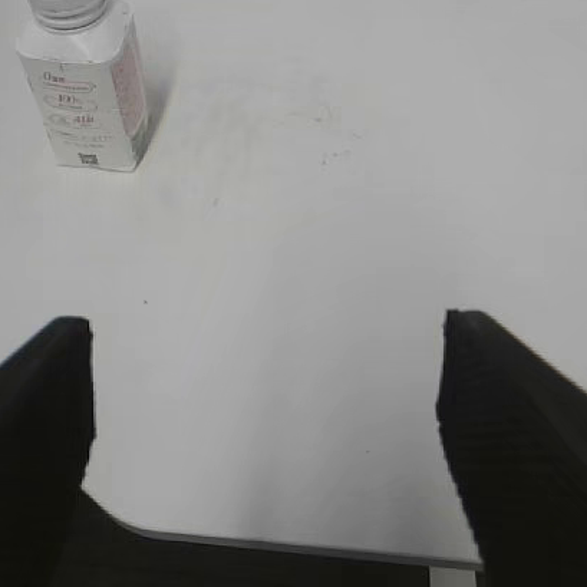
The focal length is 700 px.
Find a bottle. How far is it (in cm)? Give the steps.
Position in the image: (79, 53)
Endpoints: (27, 75), (140, 54)
Apparent size = sqrt((140 - 27)^2 + (75 - 54)^2) = 115 px
True size ≈ 6.3 cm
Depth = focal length * true size / apparent size = 700 * 6.3 / 115 = 38.3 cm
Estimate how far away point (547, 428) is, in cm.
8.3
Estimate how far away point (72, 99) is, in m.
0.394
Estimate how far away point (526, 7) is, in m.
0.533
